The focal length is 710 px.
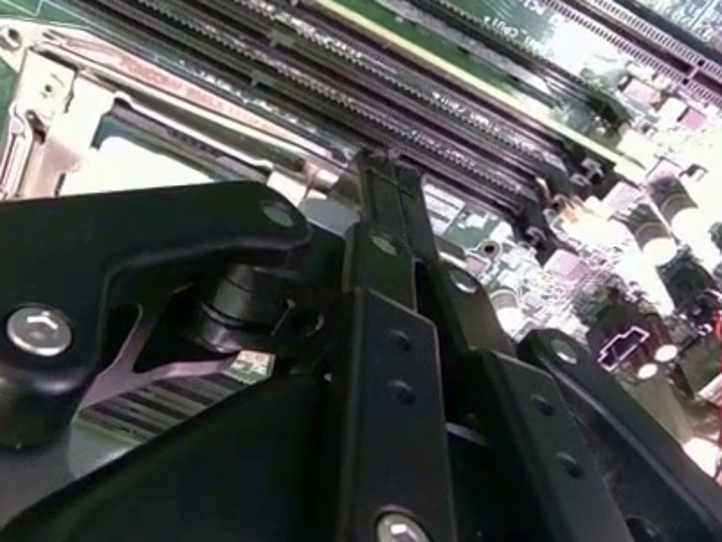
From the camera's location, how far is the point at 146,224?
95mm

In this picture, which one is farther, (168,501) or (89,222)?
(89,222)

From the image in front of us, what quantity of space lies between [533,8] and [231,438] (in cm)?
11.6

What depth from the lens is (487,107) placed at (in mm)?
159

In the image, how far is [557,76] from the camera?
15.4 cm

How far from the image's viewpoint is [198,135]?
163mm

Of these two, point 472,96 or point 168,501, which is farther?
point 472,96

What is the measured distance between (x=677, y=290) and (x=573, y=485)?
0.12 metres

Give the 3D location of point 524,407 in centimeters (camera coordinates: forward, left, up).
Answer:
(9.2, -2.1, -1.7)

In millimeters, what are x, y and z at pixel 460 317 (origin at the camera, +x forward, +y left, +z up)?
(115, -16, -7)

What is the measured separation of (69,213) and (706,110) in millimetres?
141

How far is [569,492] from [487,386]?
0.067 ft

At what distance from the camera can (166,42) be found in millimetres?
152

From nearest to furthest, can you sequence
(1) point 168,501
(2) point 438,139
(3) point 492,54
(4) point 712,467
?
(1) point 168,501 < (3) point 492,54 < (2) point 438,139 < (4) point 712,467

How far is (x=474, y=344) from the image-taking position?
0.11m

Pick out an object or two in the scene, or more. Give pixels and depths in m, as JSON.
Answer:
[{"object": "socket", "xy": [44, 117], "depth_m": 0.163}]

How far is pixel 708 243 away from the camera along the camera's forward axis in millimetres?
185

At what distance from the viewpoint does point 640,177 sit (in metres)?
0.16
